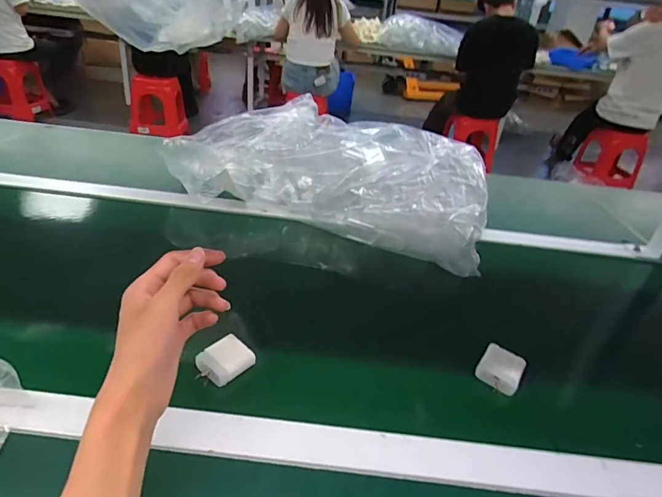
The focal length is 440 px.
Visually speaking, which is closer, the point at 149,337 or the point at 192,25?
the point at 149,337

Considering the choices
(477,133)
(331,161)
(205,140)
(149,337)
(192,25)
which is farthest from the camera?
(477,133)

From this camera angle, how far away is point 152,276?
36.1 cm

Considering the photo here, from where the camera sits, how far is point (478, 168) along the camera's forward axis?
811 mm

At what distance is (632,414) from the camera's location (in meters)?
0.488

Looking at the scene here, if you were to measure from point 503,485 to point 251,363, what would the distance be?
0.258m

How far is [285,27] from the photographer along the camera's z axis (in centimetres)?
255.7

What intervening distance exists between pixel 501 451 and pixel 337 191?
0.420 metres

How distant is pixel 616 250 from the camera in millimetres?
784

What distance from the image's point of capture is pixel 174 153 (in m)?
0.728

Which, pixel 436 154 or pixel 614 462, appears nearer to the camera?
pixel 614 462

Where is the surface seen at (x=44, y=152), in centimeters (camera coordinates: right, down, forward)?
(-67.0, -22.4, 100.1)

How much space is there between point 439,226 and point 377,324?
0.179 metres

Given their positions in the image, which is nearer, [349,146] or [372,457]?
[372,457]

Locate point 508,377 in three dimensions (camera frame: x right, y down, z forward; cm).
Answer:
(18.9, 13.8, 47.9)

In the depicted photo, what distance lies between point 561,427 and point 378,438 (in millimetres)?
208

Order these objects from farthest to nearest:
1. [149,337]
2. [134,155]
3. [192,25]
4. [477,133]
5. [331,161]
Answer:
[477,133], [134,155], [331,161], [192,25], [149,337]

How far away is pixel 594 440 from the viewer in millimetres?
464

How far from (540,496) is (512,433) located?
9.1cm

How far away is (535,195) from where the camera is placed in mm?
1100

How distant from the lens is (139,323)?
0.324 meters

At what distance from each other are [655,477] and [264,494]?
352mm

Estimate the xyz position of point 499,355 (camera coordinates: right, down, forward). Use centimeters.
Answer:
(18.8, 12.0, 50.1)
